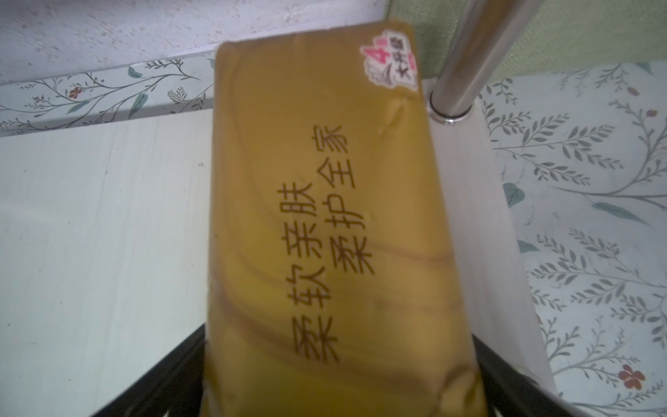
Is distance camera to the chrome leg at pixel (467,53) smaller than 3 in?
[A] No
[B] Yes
A

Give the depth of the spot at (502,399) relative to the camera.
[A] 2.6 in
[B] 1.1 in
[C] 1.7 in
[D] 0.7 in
A

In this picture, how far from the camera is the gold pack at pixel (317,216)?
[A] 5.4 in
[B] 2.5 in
B

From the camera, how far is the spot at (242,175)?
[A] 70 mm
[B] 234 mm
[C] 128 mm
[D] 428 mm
A

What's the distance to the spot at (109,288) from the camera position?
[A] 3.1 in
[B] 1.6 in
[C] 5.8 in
C

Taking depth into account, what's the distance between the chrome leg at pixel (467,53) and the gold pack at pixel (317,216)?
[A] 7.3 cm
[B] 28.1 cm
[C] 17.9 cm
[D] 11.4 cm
D

